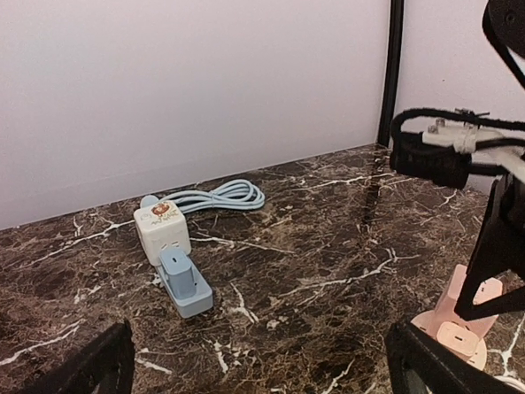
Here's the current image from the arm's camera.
Q: Lateral shift needed to align the end effector with the pink plug block at pixel 491,288? Report lengths in centimeters. Just the number. Positive means right.
A: +23.2
Q: How far must I push the gripper forward so the fingertips line up with the pink plug block at pixel 491,288? Report lengths in centimeters. Just the number.
A: 10.5
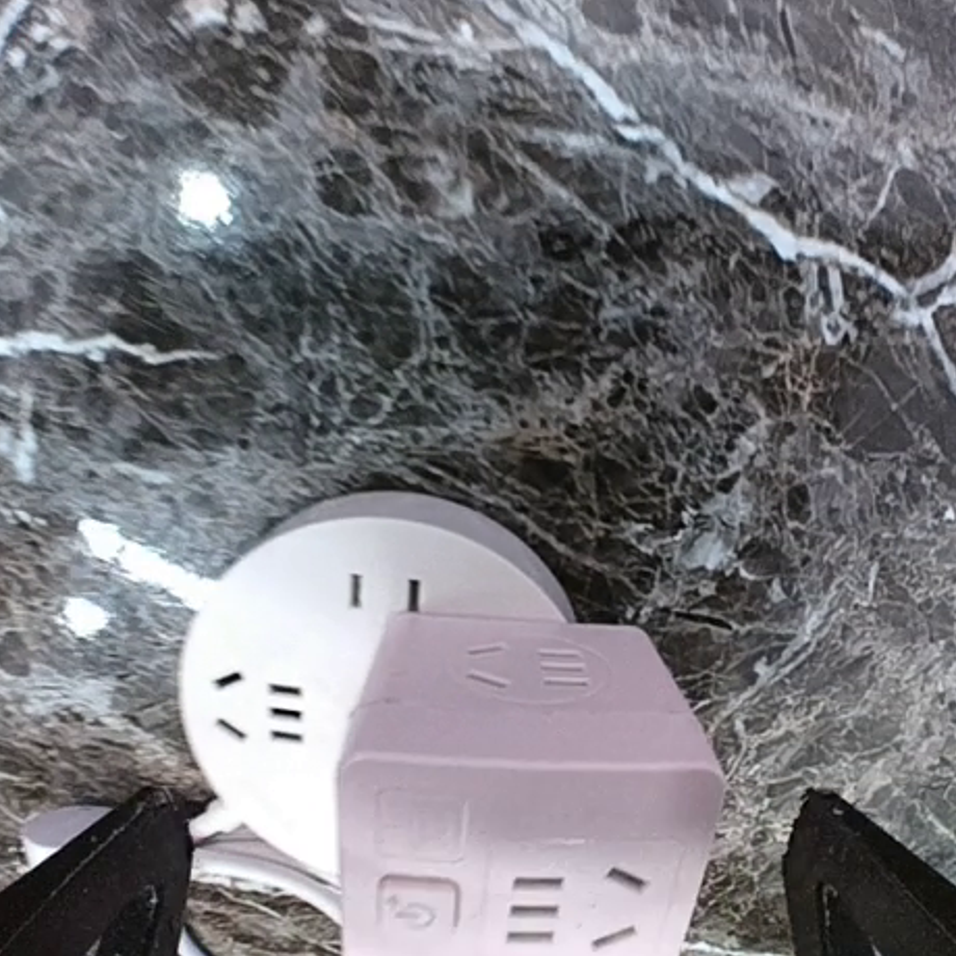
Q: Lateral shift needed to align the end effector with the pink plug block? Report lengths in centimeters. Just the number. Positive means right.
A: +0.6
Q: How far must I push the gripper forward so the fingertips line up with the pink plug block? Report lengths in centimeters. Just the number.
A: 0.6
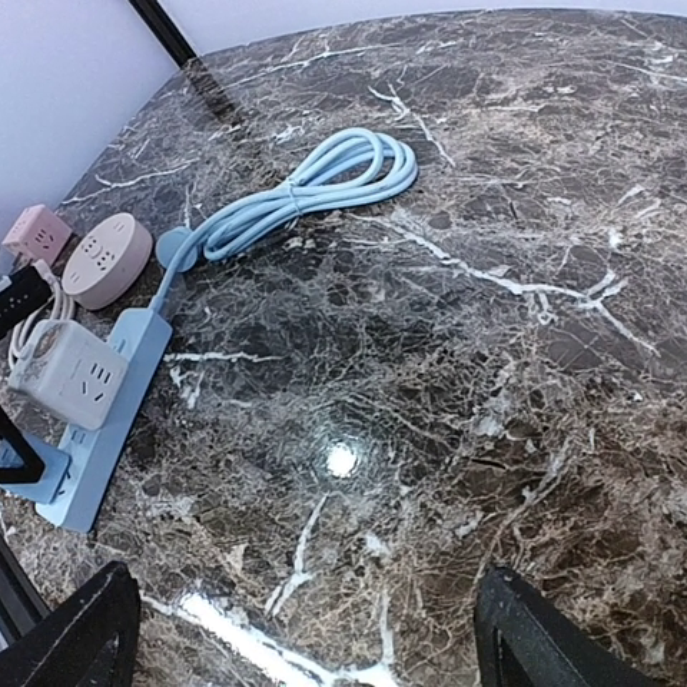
Q: Lateral shift needed to align the end effector with the light blue power strip at pixel 140,335? Report lengths in centimeters. Just the number. Use signs: + is right.
A: -12.2
Q: How far must I push the gripper forward so the fingertips line up with the light blue power strip at pixel 140,335? Report lengths in centimeters. Just the number.
A: 24.9
